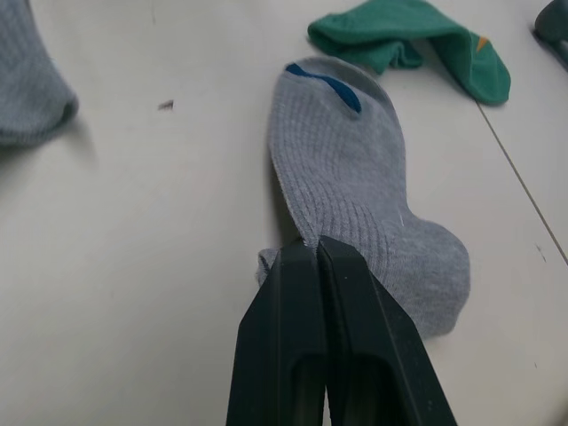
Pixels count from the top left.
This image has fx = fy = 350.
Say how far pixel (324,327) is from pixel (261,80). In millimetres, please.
125
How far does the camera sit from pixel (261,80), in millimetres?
157
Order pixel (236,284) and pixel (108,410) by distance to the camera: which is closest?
pixel (108,410)
